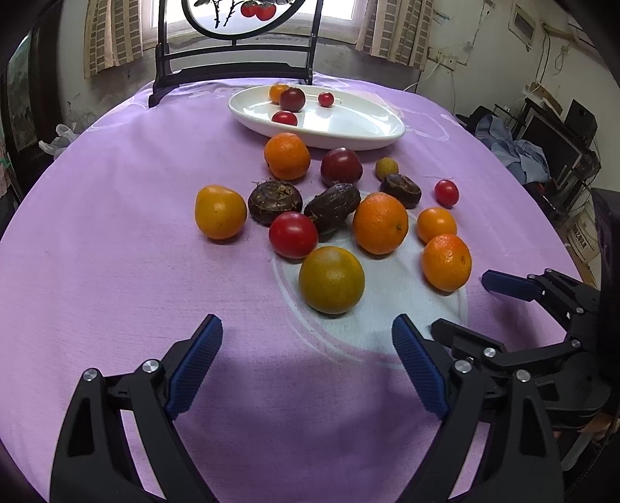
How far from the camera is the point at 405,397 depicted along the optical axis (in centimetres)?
11.2

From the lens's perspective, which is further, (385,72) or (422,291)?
(385,72)

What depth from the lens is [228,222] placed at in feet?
0.491

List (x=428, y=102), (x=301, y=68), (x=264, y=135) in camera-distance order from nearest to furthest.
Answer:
(x=264, y=135), (x=301, y=68), (x=428, y=102)

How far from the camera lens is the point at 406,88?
860 mm

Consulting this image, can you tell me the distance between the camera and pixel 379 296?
0.152m

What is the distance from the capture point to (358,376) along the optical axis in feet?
0.390

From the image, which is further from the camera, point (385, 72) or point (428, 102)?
point (385, 72)

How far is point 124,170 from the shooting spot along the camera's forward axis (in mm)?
202

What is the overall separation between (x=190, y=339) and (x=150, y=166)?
0.721 feet

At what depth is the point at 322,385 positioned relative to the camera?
114 millimetres

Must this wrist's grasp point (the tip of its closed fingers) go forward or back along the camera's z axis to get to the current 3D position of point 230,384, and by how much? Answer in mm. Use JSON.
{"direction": "back", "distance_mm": 22}

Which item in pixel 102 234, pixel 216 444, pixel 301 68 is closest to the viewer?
pixel 216 444

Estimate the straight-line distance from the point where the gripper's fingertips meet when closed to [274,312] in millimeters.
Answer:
20

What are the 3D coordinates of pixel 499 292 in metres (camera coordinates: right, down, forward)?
(0.166, 0.033, 0.154)

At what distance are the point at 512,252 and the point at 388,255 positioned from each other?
0.596 feet

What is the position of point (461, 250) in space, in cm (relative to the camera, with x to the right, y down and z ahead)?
(11.1, -0.3, 14.6)

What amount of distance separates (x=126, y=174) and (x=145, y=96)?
1.224ft

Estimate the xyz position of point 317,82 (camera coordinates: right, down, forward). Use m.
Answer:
(0.029, -0.432, 0.484)

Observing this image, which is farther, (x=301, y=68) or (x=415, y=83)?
(x=415, y=83)

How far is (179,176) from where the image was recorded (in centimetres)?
20.4

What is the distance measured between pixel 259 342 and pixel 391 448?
3.90 inches

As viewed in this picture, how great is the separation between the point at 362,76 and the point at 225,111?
0.968 metres

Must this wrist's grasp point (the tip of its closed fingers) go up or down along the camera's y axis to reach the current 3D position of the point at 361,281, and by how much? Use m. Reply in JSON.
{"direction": "up", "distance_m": 0.020}

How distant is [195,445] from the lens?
0.083 m

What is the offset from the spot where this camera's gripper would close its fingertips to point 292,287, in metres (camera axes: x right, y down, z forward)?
(-0.008, -0.014, 0.019)

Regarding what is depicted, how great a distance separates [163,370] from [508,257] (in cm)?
31.0
